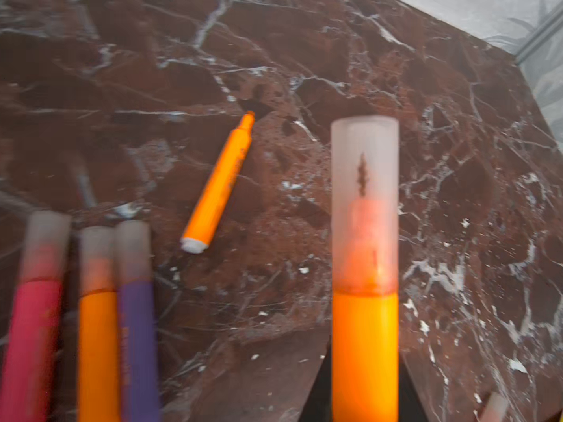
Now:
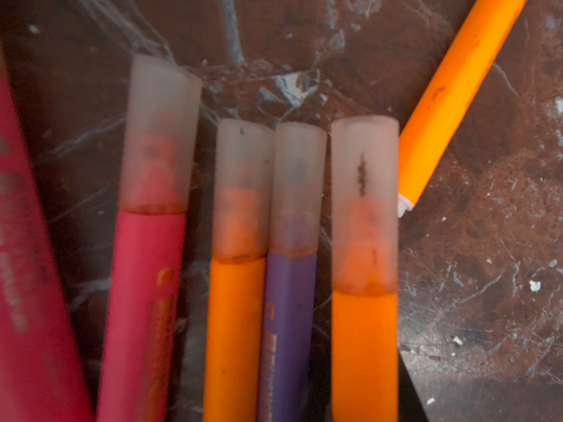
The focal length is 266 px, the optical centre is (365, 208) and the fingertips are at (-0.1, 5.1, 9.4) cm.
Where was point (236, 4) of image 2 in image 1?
[89, 183]
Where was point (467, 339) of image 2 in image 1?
[269, 311]
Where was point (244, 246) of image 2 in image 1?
[102, 284]
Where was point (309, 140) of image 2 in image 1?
[137, 228]
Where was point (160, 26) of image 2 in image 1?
[44, 199]
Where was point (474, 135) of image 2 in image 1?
[240, 207]
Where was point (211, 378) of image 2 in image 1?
[83, 360]
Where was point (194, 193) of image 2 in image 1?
[65, 273]
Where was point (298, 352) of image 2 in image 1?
[145, 335]
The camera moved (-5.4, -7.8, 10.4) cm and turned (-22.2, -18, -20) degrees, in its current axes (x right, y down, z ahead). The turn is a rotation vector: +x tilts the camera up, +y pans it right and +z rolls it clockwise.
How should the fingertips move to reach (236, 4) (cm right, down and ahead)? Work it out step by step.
Same point in image 1: (89, 183)
Lens distortion: small
With the camera's turn undone = (89, 183) rotated by (22.2, 18, 20) degrees = (232, 12)
Disparity in y = 12 - 4 = 8 px, too small to triangulate
Depth by eye ≈ 7.9 cm
Right of the camera ≈ -3.8 cm
Down from the camera ≈ -5.7 cm
From the fingertips = (right, down, depth) - fingertips = (-3.8, -5.7, 7.9) - (-0.1, 5.1, 9.4) = (-3.7, -10.8, -1.5) cm
Would closing now pinch that exact spot? no
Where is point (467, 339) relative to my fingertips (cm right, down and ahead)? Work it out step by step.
Same point in image 1: (269, 311)
Lens distortion: small
With the camera's turn undone = (269, 311) rotated by (22.2, 18, 20) degrees = (349, 181)
Disparity in y = 181 - 339 = -158 px
Pixels from centre = 181 - 208 = -27 px
Depth = (focal length * move down - pixels from centre * move ahead) / disparity = (266 * (-7.8) - (-27) * 10.4) / (-158) = (-2074.8 - (-280.8)) / (-158) = -1794 / (-158) = 11.4 cm
Right of the camera ≈ 4.3 cm
Down from the camera ≈ 5.2 cm
From the fingertips = (right, down, depth) - fingertips = (4.3, 5.2, 11.4) - (-0.1, 5.1, 9.4) = (4.4, 0.1, 2.0) cm
Would closing now pinch that exact spot? no
